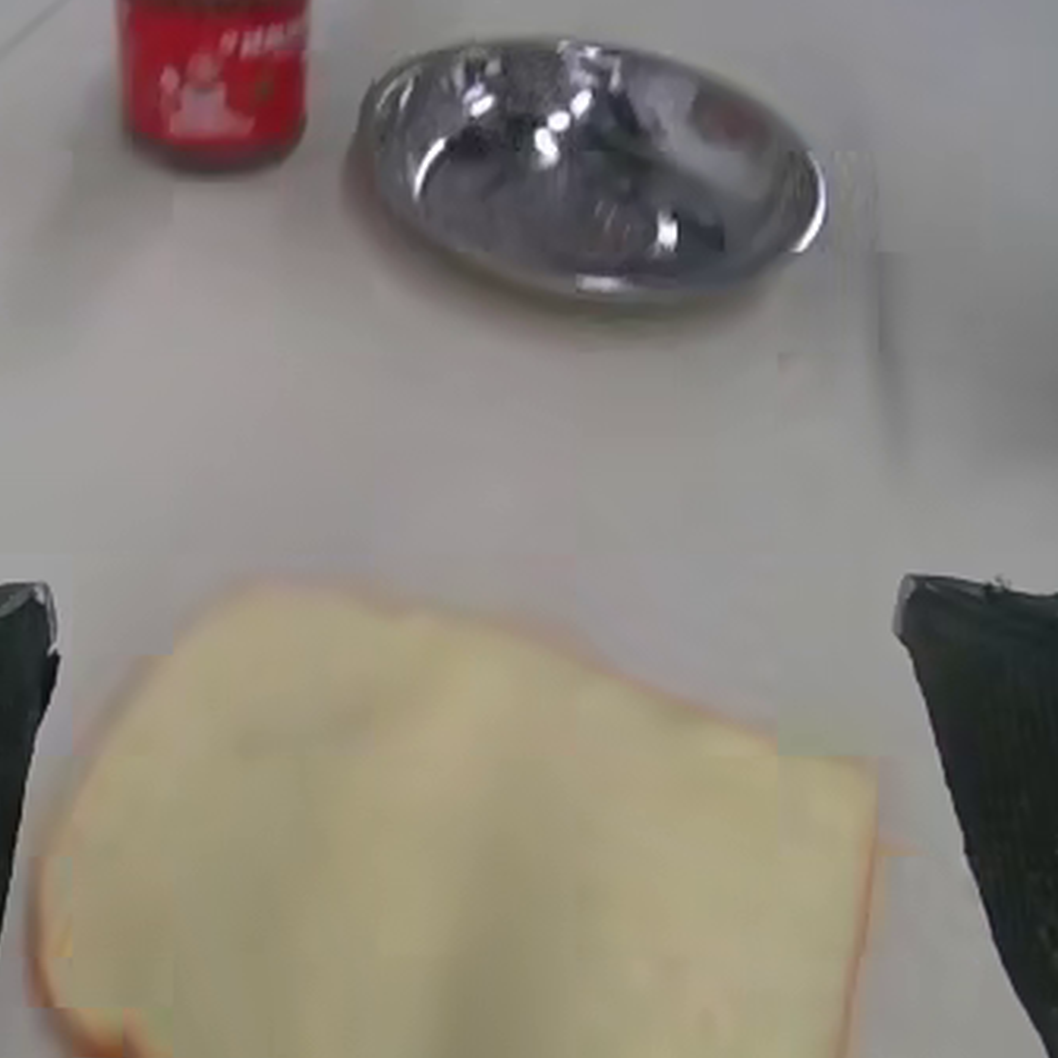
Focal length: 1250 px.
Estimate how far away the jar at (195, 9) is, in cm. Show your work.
True size ≈ 5.3 cm
Opposite edges: (118, 9), (307, 9)
Size in the image = 307 - 118 = 189 px
Distance = focal length · true size / size in the image = 1250 · 5.3 / 189 = 35.1 cm
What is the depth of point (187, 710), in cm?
23.6
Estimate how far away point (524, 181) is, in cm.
38.4
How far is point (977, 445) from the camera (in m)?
0.325
